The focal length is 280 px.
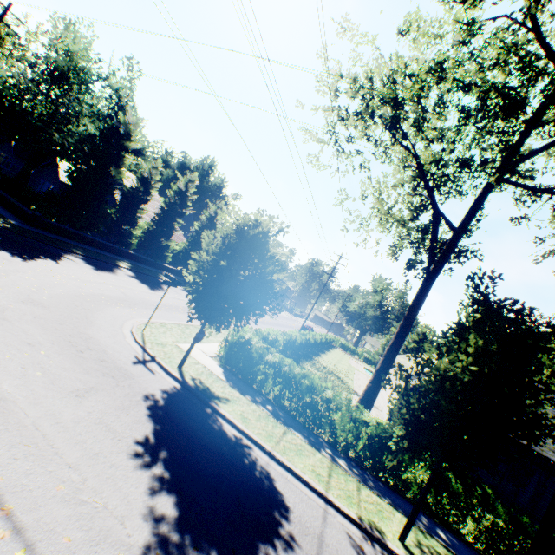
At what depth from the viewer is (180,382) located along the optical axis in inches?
355

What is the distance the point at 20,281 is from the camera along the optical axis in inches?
384

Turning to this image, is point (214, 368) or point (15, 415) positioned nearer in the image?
point (15, 415)

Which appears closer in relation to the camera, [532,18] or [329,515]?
[329,515]

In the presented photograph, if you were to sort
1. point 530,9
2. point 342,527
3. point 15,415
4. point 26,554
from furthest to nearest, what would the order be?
point 530,9 > point 342,527 > point 15,415 > point 26,554

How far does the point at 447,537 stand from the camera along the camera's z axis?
8.62 metres

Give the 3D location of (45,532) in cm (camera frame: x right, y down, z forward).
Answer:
(-295, 323, 353)

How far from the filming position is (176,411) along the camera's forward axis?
7477 mm

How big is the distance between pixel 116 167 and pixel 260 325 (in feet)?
65.4

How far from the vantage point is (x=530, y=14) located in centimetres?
935

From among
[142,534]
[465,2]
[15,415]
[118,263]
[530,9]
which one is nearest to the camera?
[142,534]

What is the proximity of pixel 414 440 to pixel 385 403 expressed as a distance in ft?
52.5

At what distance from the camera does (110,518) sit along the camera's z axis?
13.4 ft

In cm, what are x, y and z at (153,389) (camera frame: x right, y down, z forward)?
(-351, 319, 788)

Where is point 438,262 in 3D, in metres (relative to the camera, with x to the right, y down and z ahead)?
(7.59, -0.72, 13.09)

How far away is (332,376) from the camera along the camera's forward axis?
80.4ft

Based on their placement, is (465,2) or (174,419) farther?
(465,2)

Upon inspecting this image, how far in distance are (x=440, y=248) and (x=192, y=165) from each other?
261ft

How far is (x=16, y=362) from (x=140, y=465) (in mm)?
3613

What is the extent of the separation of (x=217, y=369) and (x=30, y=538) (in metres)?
8.18

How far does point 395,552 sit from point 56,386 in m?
8.72

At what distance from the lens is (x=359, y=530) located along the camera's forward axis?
271 inches

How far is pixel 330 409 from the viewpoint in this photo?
1051 centimetres
